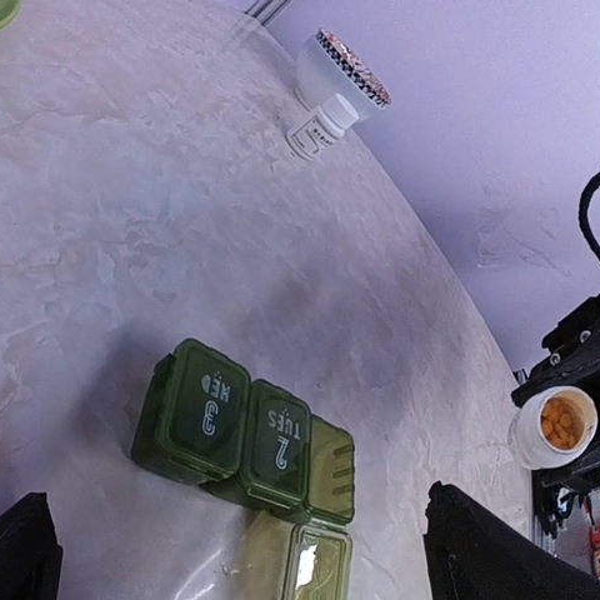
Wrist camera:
<question>Moving forward 10 centimetres along where it's aimed, does the hand stay short of the small white bottle at (326,121)?</question>
<answer>yep</answer>
<question>In this wrist-cam shot, is the small white bottle at (326,121) on the left or the right side of the fingers?</question>
<answer>right</answer>
<question>I'd like to know the vertical offset, gripper frame, from my fingers' line to the small white bottle at (326,121). Roughly is fine.</question>
<answer>up: 7 centimetres</answer>
